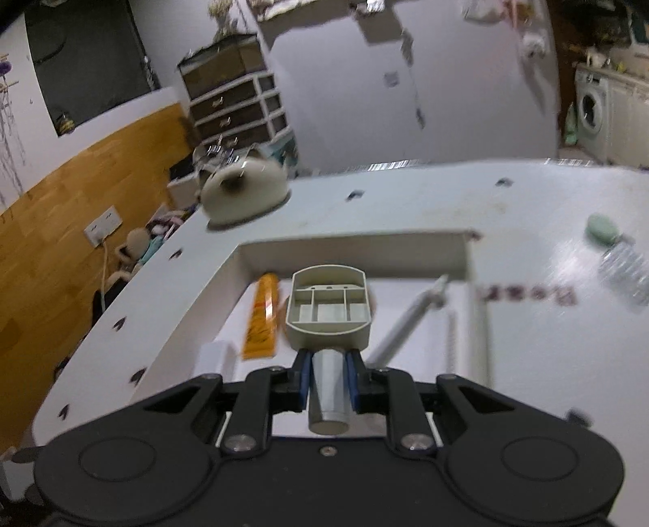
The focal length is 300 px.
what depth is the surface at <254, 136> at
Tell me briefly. 103.8 cm, roughly.
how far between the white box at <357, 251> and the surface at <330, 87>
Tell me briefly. It's about 103.0 cm.
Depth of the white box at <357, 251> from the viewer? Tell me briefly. That's 31.9 cm.
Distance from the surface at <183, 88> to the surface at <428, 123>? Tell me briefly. ~116.0 cm
